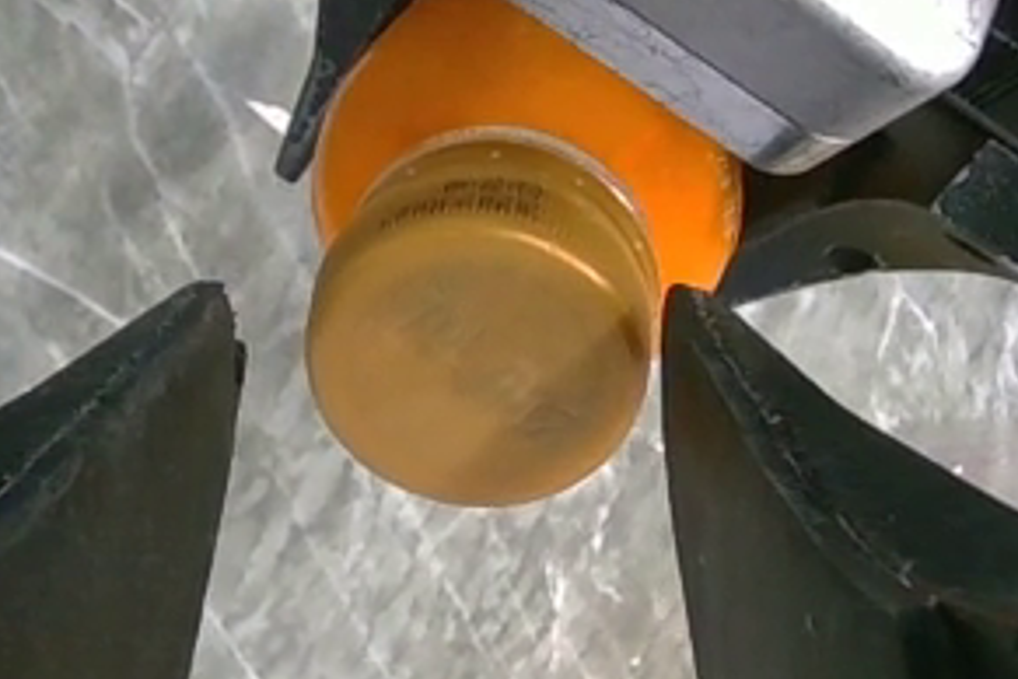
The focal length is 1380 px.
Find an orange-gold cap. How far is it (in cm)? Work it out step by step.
Position in the image: (484, 313)
Opposite edges: (444, 501), (524, 143)
Size in pixels = sqrt((524 - 444)**2 + (501 - 143)**2) = 367 px
Physical size ~ 4.3 cm
Depth = focal length * physical size / size in pixels = 1380 * 4.3 / 367 = 16.2 cm
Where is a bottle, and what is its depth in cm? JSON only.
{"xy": [515, 208], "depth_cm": 14.8}
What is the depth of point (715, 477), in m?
0.11
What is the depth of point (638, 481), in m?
0.52
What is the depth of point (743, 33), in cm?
10.9
